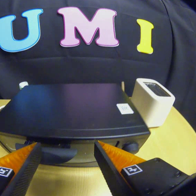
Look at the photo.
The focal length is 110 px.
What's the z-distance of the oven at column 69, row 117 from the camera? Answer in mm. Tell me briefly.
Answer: The depth of the oven at column 69, row 117 is 211mm.
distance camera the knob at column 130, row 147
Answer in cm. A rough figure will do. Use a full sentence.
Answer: The distance between the lens and the knob at column 130, row 147 is 19cm.
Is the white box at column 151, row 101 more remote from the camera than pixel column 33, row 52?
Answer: no
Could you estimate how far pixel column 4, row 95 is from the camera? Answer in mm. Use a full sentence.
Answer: The range from the camera to pixel column 4, row 95 is 656mm.
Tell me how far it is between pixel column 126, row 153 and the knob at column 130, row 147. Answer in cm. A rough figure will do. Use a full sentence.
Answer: In the real scene, pixel column 126, row 153 and the knob at column 130, row 147 are separated by 9cm, point to point.
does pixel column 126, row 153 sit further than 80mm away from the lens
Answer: yes
